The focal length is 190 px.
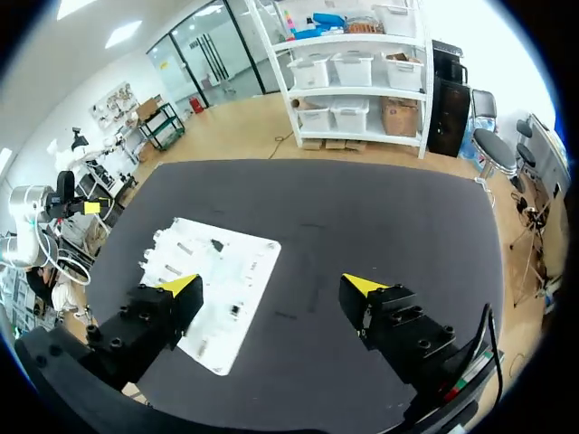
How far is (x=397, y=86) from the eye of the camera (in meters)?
0.858

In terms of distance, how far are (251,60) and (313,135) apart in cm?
201.8

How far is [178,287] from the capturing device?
0.079 metres

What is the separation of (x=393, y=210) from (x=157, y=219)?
0.603m

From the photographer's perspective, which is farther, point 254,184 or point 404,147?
point 404,147

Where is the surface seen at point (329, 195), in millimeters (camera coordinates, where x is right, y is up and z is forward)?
(100, 31, 367)

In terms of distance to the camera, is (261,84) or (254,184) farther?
(261,84)

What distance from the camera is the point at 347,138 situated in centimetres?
142.5

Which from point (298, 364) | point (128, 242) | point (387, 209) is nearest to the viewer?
point (298, 364)

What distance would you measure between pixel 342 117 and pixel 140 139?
3349 mm

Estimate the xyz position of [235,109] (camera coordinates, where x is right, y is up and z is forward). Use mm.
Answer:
(-685, 1609, 2675)

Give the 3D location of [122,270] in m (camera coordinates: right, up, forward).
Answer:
(-0.476, -0.181, 0.417)

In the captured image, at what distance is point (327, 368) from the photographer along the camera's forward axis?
0.629ft

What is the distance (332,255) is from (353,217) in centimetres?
8.1

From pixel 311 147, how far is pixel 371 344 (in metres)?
1.602

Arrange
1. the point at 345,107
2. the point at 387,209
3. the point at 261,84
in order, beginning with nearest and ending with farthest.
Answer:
the point at 387,209 < the point at 345,107 < the point at 261,84

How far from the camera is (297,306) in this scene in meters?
0.263

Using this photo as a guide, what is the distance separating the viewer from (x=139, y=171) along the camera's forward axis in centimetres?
264.3

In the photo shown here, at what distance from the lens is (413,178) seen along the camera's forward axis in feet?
1.076

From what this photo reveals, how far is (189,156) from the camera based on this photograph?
85.07 inches

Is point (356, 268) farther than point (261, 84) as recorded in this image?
No

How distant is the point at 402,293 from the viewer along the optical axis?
68 millimetres

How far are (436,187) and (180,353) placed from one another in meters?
0.599
